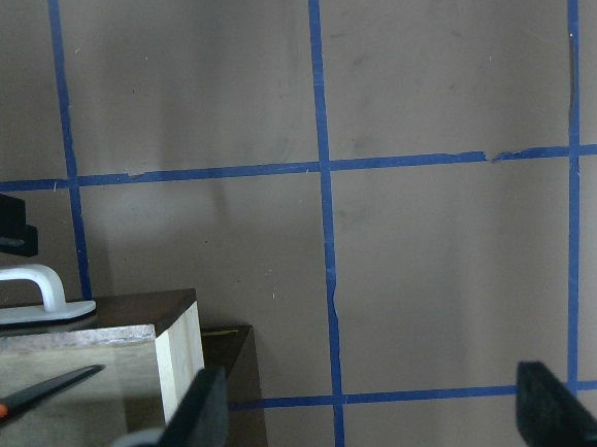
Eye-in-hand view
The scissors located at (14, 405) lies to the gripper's left.
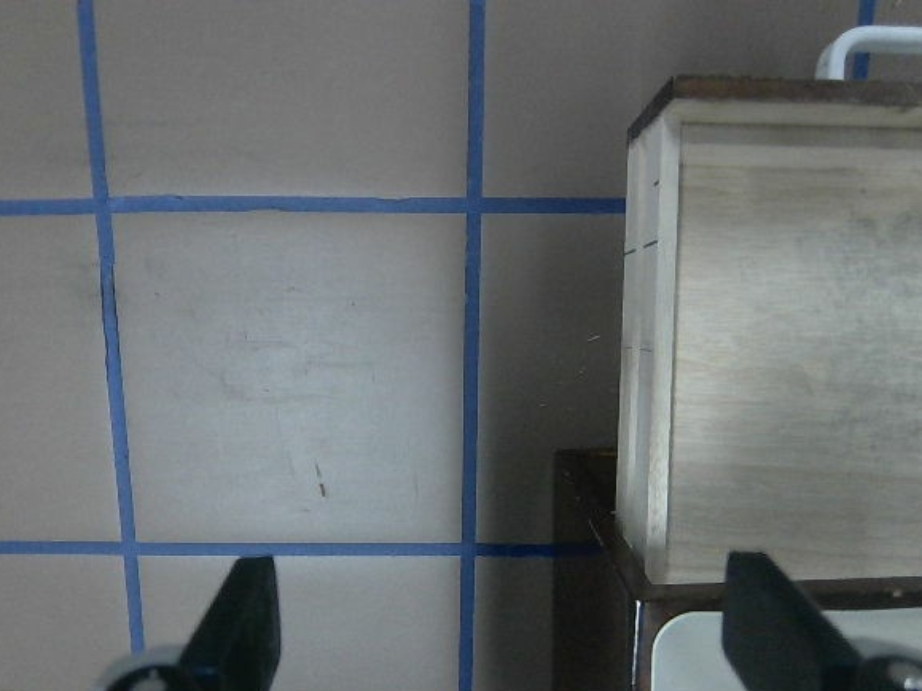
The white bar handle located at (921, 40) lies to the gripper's right.
